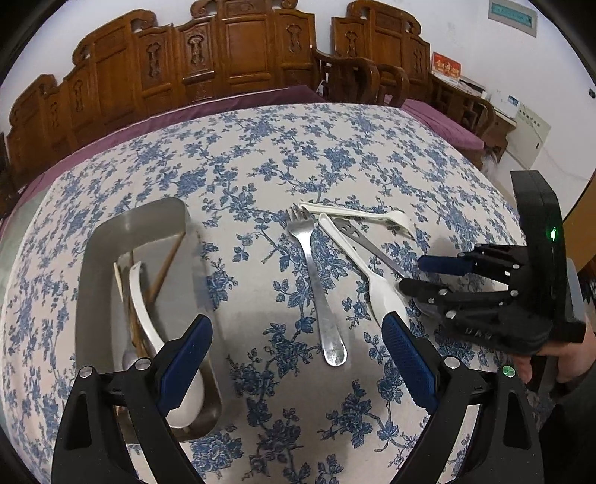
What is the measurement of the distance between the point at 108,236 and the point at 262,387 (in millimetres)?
217

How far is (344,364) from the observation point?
168 mm

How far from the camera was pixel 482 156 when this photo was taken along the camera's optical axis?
2.763 ft

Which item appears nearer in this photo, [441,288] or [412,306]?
[441,288]

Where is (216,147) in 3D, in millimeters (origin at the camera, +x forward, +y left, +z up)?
(354, 143, 186)

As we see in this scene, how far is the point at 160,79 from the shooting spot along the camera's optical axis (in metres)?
0.711

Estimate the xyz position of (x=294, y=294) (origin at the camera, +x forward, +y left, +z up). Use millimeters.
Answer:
(204, 3, -37)

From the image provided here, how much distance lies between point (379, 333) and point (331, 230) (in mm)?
119

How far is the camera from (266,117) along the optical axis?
439mm

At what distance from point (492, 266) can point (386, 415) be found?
15.7 centimetres

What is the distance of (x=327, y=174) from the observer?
31.1 centimetres

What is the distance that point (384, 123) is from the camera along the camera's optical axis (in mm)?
458

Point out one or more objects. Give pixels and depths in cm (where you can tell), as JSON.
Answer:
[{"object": "metal tray", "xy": [93, 268]}, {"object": "large table", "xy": [335, 141], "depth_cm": 37.5}, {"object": "white wall", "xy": [465, 33]}]

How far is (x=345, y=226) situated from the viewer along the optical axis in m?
0.252

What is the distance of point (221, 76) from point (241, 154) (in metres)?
0.884

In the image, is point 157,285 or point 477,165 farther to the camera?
point 477,165

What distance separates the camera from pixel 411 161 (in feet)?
1.174

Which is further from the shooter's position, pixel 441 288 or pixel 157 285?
pixel 157 285
